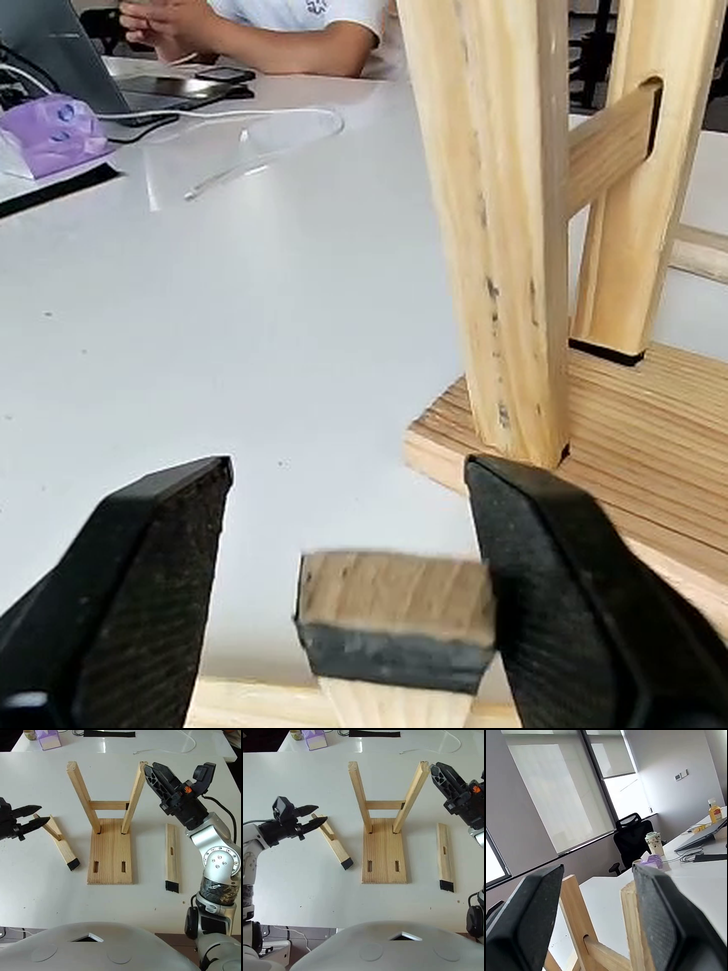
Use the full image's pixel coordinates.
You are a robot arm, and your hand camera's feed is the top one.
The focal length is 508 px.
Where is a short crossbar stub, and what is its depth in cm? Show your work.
Pixel: (392, 647)
Endpoints: (307, 656), (486, 670)
Size in the image = √((486 − 307)² + (670 − 656)²) = 180 px
Actual size ≈ 2.8 cm
Distance from the camera = focal length × actual size / size in the image = 508 × 2.8 / 180 = 7.9 cm
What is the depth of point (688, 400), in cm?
23.5
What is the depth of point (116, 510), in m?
0.071
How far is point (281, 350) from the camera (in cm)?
34.4
